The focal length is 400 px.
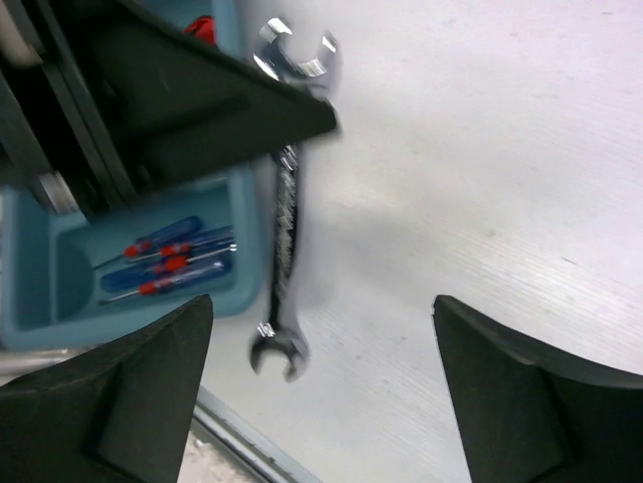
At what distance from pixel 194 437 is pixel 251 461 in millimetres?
67

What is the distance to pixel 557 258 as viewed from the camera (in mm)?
319

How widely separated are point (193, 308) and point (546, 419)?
10.2 centimetres

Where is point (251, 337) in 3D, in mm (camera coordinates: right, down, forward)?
(-76, 94, 399)

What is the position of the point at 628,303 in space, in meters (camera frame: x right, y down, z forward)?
(0.230, 0.045, 0.298)

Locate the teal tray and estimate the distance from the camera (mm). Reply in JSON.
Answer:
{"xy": [40, 303], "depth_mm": 418}

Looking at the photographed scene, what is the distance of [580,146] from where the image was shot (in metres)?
0.33

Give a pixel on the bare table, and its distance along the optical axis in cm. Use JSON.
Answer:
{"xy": [481, 152], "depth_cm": 35.2}

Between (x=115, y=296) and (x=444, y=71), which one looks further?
(x=115, y=296)

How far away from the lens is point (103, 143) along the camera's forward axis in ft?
0.41

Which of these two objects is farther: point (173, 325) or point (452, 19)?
point (452, 19)

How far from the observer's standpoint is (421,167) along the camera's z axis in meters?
0.37

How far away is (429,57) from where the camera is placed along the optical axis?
0.38m

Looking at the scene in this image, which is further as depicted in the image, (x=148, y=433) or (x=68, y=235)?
(x=68, y=235)

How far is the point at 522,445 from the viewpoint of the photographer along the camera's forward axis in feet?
0.27

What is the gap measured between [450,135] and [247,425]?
33.9cm

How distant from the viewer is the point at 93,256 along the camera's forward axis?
46.9 cm

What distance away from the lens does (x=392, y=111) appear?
387 mm

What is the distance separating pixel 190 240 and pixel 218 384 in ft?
0.50
